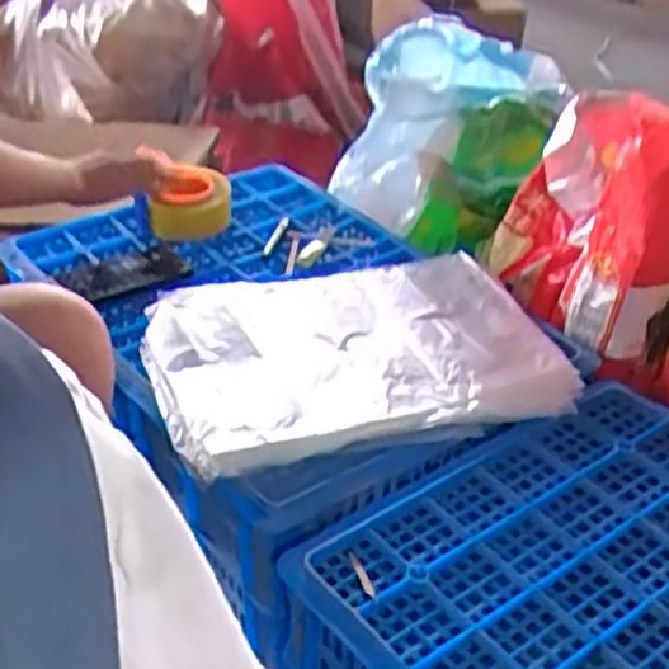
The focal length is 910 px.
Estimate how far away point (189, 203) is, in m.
1.250
